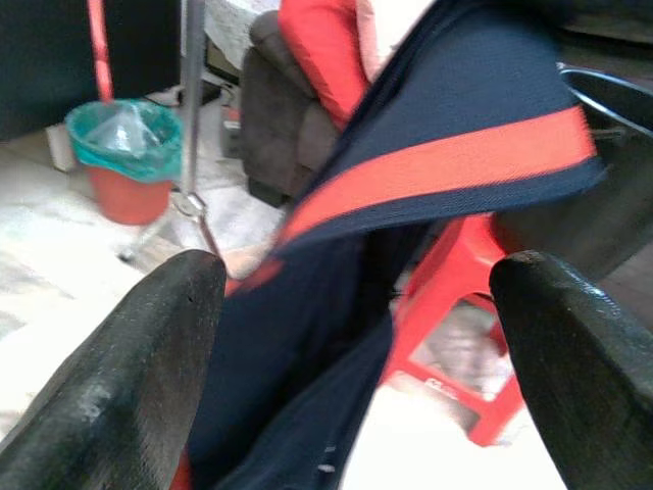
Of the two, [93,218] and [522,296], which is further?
[93,218]

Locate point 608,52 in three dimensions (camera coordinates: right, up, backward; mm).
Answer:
(66, 47, -99)

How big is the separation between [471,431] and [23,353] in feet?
3.084

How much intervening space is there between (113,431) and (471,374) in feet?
3.587

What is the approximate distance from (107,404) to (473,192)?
0.260 feet

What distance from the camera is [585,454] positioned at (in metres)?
0.067

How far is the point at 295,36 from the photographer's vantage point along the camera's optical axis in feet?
2.917

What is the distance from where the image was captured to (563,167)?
0.087 meters

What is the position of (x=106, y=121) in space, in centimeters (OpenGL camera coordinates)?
(-54.5, 29.6, -96.9)

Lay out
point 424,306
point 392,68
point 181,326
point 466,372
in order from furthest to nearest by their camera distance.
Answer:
point 466,372 > point 424,306 > point 392,68 > point 181,326

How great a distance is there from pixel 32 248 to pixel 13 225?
0.298ft

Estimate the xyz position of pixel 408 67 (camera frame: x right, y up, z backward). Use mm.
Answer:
(23, 57, -132)

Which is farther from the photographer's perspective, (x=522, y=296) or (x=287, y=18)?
(x=287, y=18)

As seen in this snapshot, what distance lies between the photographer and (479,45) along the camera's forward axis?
105 mm

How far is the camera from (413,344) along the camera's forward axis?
0.859m

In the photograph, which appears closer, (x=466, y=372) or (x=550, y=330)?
(x=550, y=330)

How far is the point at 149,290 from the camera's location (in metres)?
0.074

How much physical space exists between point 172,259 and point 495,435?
983mm

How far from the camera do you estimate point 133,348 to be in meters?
0.061

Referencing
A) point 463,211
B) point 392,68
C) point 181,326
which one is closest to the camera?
point 181,326

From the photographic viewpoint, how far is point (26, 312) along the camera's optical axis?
832mm

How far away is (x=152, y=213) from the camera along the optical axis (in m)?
1.051

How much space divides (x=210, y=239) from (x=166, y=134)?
391mm
